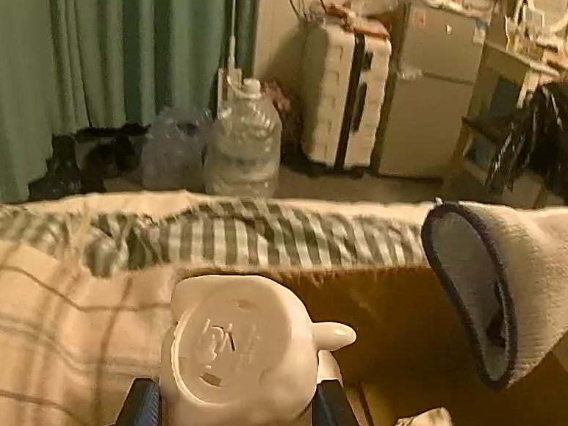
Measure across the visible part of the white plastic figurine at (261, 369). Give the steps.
Real size ≈ 4.3 cm
Endpoints: (162, 350), (320, 381)
Size in the image = √((320 - 162)² + (381 - 350)²) = 161 px
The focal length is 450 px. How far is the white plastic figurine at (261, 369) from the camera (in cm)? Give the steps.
Depth = focal length · real size / size in the image = 450 · 4.3 / 161 = 12.0 cm
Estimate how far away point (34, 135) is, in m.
1.648
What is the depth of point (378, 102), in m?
1.669
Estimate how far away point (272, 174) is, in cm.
166.0
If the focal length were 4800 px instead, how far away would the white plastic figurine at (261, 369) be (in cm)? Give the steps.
Depth = focal length · real size / size in the image = 4800 · 4.3 / 161 = 128.2 cm
